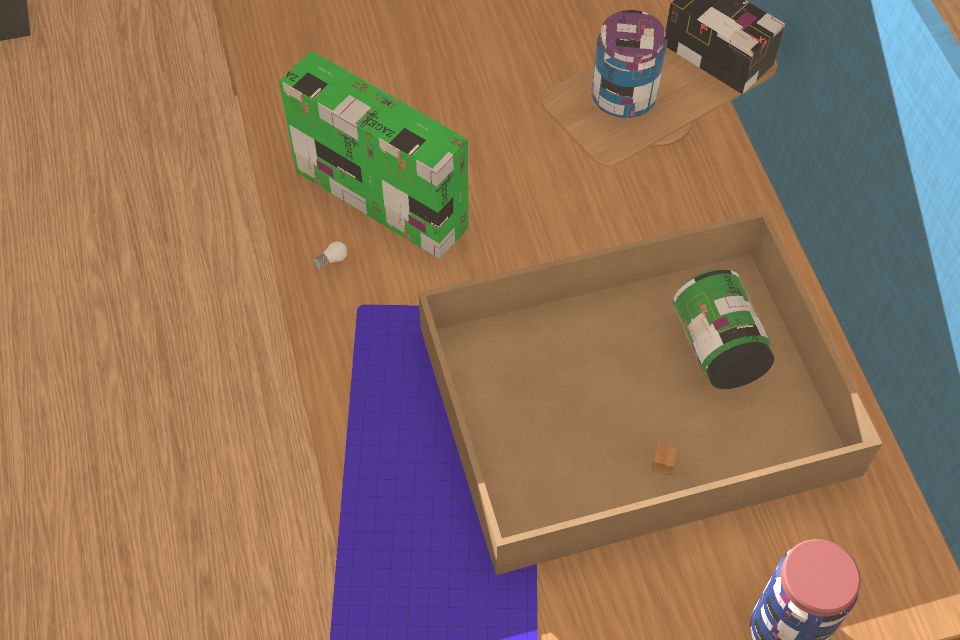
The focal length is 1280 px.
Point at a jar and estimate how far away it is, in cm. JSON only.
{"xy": [723, 328], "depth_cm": 134.5}
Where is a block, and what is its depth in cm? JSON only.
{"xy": [664, 459], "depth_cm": 132.3}
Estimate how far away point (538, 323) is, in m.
1.44
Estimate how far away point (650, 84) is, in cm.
147.0
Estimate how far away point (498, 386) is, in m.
1.39
